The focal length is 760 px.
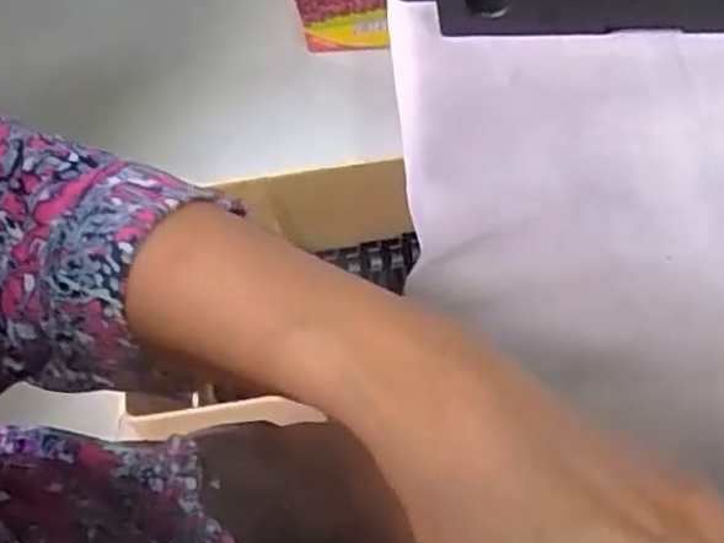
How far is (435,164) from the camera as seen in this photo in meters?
0.34

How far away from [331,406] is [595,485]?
7.2cm

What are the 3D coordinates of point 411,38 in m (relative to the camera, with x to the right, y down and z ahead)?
(0.026, -0.115, 0.380)

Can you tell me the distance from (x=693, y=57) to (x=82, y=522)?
0.33 m

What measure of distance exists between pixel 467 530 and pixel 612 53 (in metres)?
0.26

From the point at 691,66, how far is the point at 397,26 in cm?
14.5

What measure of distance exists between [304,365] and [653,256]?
17.0 centimetres

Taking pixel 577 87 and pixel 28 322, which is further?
pixel 577 87

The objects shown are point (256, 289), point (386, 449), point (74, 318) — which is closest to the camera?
point (386, 449)

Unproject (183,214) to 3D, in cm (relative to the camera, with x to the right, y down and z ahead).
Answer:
(-5.7, -1.8, 26.2)

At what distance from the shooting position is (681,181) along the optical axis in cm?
31.8

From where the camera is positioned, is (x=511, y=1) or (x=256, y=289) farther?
(x=511, y=1)

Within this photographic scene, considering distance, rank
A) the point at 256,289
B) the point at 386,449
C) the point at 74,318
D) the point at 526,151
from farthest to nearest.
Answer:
the point at 526,151, the point at 74,318, the point at 256,289, the point at 386,449

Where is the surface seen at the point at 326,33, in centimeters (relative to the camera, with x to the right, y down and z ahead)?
(-4.5, -33.7, 111.5)

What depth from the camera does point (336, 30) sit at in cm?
109.1

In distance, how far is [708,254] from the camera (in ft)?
0.98

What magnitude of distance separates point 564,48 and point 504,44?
30mm

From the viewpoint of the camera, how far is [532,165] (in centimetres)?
33.2

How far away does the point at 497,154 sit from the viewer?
335 millimetres

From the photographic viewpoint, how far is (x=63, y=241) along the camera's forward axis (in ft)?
0.87

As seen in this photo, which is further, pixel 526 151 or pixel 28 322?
pixel 526 151

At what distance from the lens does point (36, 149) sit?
289mm

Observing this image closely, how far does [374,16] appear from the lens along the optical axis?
1.05 m
